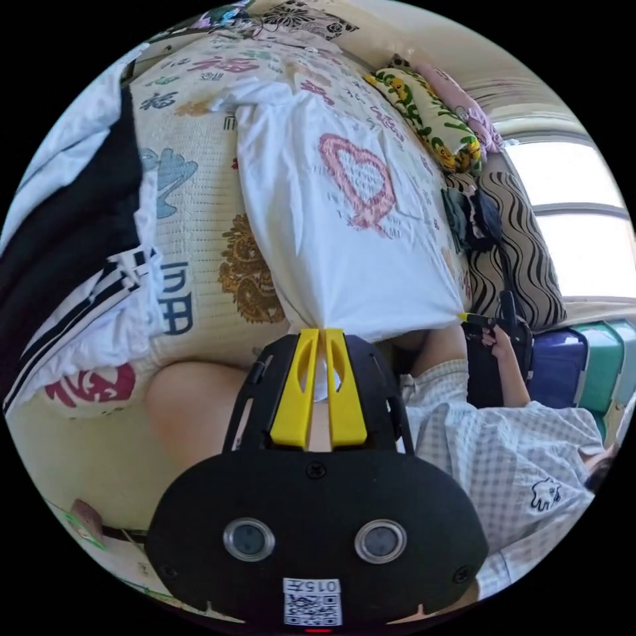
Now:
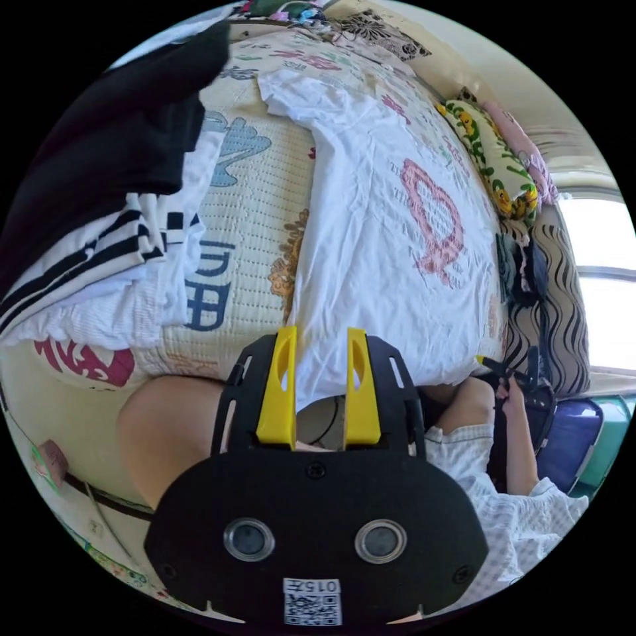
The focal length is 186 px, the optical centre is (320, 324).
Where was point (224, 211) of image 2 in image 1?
[172, 237]
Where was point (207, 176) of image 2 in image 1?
[152, 213]
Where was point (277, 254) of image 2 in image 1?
[221, 260]
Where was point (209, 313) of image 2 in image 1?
[180, 319]
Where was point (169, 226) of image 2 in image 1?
[137, 264]
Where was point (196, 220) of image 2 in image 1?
[153, 252]
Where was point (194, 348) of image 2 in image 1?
[177, 349]
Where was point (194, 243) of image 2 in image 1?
[156, 269]
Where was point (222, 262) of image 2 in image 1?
[180, 278]
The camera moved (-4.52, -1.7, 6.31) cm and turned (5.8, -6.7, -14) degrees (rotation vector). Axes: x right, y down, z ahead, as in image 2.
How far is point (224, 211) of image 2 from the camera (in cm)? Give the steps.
Match in image 1: (172, 237)
Lens distortion: too large to triangulate
Depth ≈ 19.3 cm
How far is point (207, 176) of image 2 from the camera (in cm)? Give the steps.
Match in image 1: (152, 213)
Lens distortion: too large to triangulate
Depth ≈ 15.4 cm
